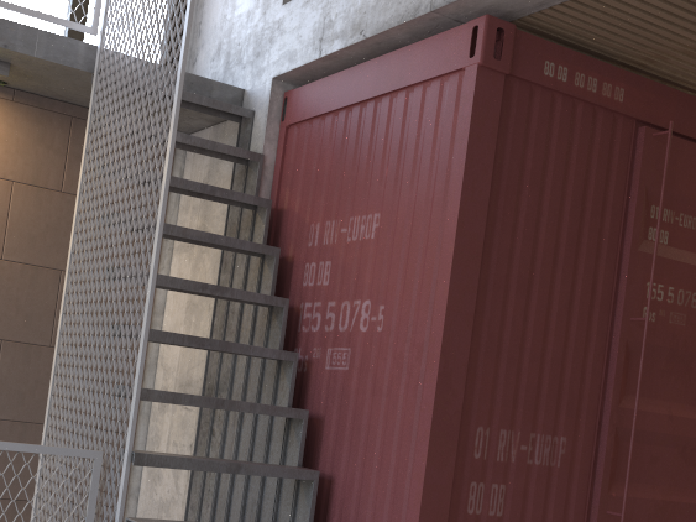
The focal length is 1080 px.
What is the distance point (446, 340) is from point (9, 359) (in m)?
3.28

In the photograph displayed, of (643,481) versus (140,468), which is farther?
(140,468)

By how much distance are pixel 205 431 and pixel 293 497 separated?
122cm

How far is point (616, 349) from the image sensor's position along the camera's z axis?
5377mm

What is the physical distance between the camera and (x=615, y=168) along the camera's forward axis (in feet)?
17.9

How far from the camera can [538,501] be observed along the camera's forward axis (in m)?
5.11

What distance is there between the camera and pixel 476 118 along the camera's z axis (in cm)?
498

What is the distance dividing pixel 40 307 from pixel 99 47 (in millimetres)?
1749

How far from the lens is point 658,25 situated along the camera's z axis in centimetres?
509

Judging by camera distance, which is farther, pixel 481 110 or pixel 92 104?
pixel 92 104

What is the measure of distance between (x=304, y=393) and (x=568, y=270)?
155 centimetres

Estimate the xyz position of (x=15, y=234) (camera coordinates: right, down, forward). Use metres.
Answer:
(-2.11, -0.17, 6.89)

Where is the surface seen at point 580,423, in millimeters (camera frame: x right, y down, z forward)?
(1136, 796, 5278)

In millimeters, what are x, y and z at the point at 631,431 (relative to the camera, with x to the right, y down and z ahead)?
(1415, 851, 5398)

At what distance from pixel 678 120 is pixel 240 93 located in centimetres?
267

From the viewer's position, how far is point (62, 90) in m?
6.86

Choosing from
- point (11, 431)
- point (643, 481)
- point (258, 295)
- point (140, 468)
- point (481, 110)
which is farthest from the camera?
point (140, 468)

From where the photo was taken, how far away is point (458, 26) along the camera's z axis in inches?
204

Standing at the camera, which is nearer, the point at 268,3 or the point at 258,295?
the point at 258,295

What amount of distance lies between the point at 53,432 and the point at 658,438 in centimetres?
321

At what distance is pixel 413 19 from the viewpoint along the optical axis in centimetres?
535

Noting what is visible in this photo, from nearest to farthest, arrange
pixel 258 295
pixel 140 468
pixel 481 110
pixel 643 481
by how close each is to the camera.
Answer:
1. pixel 481 110
2. pixel 643 481
3. pixel 258 295
4. pixel 140 468

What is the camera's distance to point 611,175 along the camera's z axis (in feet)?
17.9
